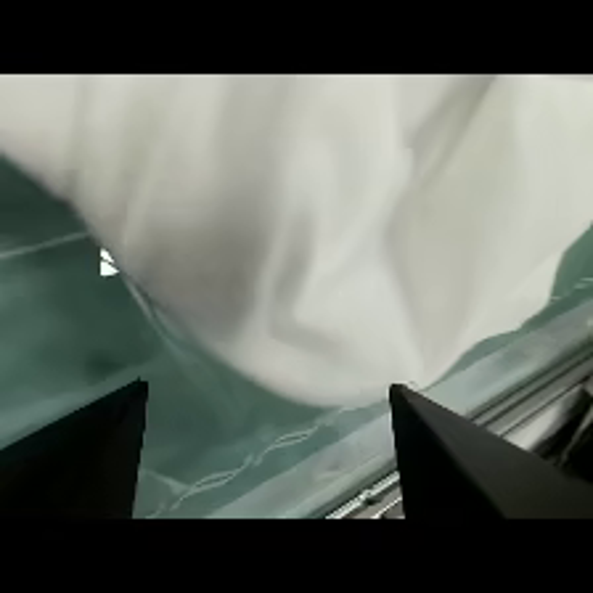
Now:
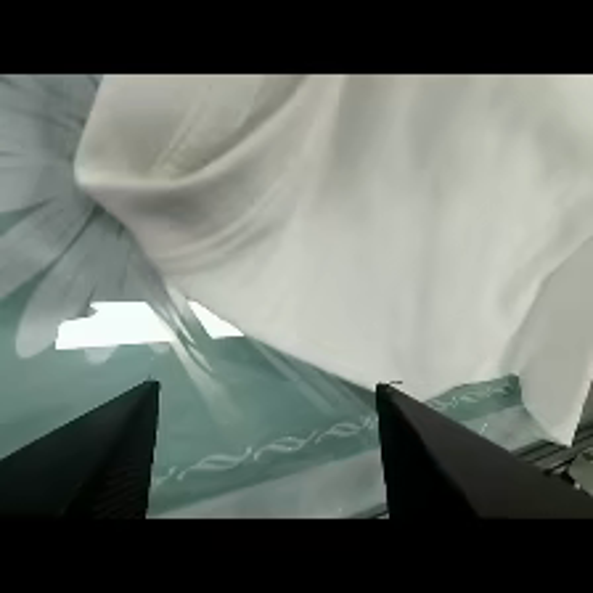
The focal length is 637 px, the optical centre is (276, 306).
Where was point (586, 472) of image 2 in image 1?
out of view
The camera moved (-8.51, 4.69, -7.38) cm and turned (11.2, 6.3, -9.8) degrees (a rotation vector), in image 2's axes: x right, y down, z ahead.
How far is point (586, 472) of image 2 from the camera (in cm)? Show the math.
Match in image 1: out of view, so can't triangulate
Depth ~ 48.4 cm
